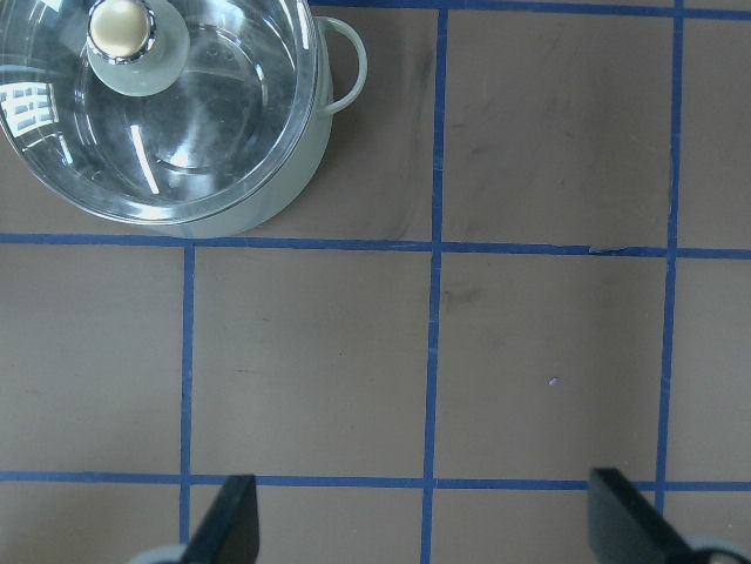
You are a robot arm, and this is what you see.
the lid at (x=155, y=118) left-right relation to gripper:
left
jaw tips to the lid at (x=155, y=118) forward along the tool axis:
324 millimeters
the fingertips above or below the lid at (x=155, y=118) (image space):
below
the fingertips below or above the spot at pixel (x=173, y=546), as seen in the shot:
above
